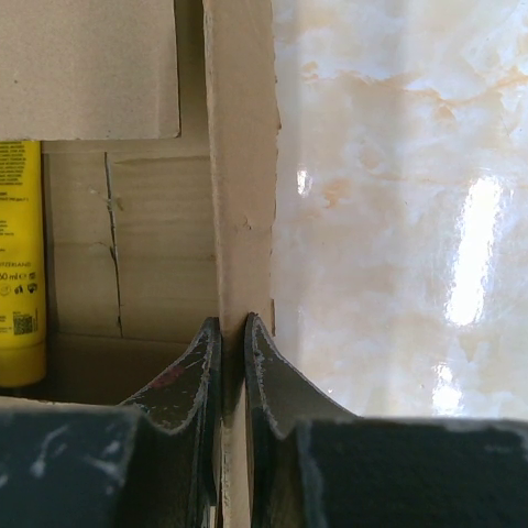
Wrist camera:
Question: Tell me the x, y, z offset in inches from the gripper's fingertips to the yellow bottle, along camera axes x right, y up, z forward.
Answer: [-4.7, 2.8, 2.7]

